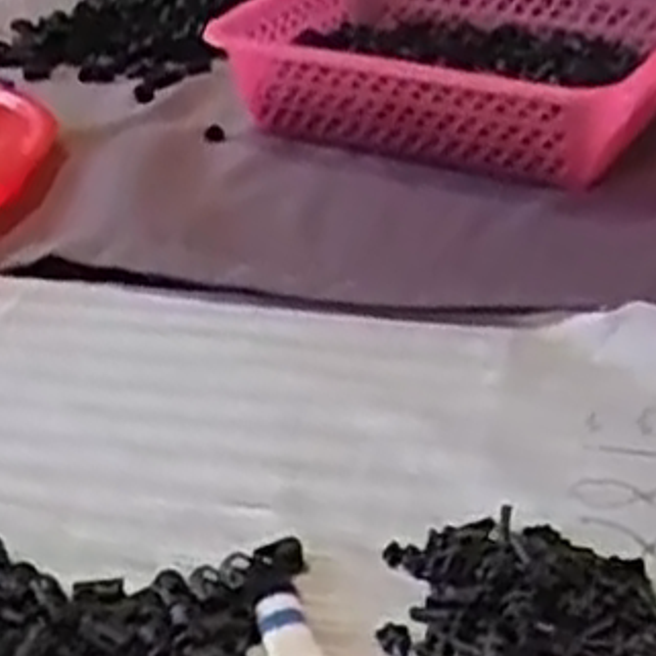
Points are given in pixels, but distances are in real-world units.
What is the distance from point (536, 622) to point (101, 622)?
0.517 ft

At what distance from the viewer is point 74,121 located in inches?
33.96

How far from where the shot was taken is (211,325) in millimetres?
680

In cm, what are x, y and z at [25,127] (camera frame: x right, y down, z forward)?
(-18.8, -12.5, 85.3)

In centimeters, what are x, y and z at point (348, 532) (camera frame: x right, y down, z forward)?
(0.8, 8.2, 54.9)

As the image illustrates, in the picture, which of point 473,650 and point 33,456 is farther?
point 33,456

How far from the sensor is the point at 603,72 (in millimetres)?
732

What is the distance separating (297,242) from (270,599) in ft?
0.887

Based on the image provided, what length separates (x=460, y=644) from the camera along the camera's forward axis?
18.93 inches

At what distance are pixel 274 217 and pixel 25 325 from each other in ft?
0.495

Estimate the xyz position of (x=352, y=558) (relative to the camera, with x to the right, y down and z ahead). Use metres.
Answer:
(0.010, 0.090, 0.534)

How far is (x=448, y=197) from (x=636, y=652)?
326 mm

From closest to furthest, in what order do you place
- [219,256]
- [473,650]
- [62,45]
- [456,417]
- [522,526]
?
[473,650] → [522,526] → [456,417] → [219,256] → [62,45]

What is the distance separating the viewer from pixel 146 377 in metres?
0.653

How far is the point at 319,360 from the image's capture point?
0.650 metres

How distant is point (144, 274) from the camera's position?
712 mm

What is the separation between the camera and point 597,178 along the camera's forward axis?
2.367 ft

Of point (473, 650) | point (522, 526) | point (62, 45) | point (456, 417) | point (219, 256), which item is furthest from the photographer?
point (62, 45)

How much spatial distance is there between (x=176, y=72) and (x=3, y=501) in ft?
1.409

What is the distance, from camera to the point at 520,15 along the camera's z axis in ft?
2.681

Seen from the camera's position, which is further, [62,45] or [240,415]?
[62,45]

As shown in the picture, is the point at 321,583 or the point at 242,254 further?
the point at 242,254

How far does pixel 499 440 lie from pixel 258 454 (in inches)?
4.15
